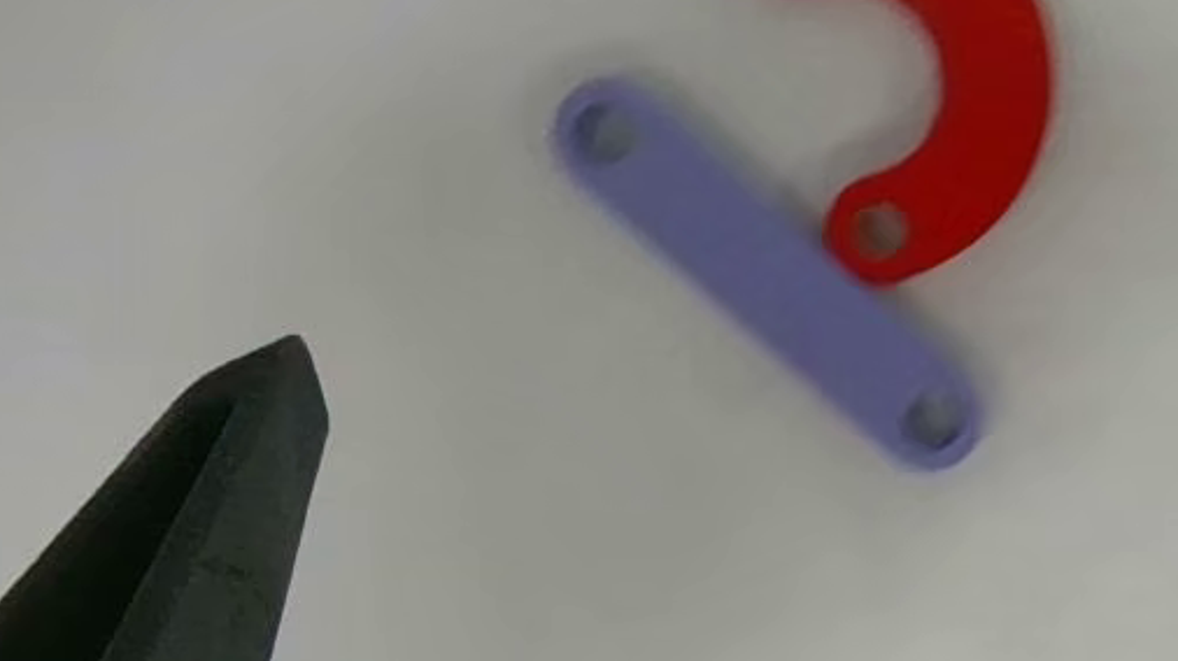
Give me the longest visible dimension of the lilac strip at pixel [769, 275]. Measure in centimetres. 8.8 cm
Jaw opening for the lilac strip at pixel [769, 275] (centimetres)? 1.9 cm
